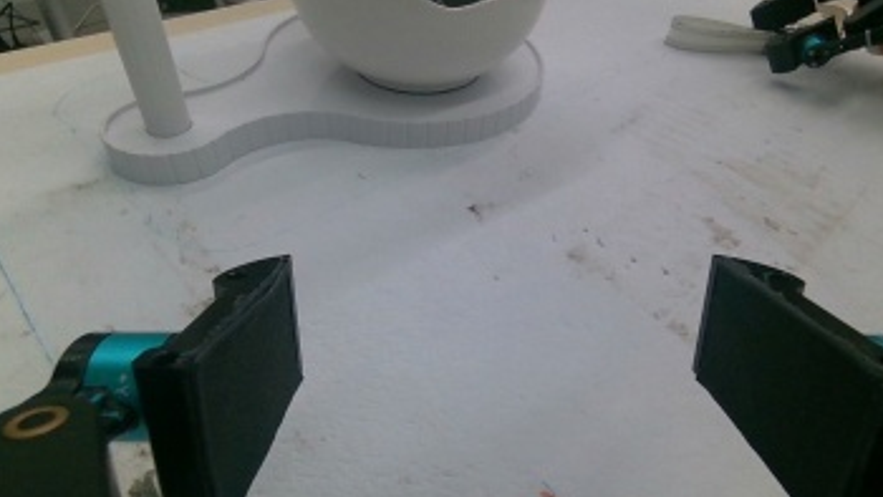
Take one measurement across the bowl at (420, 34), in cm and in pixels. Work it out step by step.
Physical size ~ 10.5 cm
Edge pixels: (314, 36), (526, 36)
Apparent size = 526 - 314 = 212 px
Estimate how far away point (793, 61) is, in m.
0.355
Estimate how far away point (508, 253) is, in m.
0.233
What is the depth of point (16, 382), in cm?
17.2
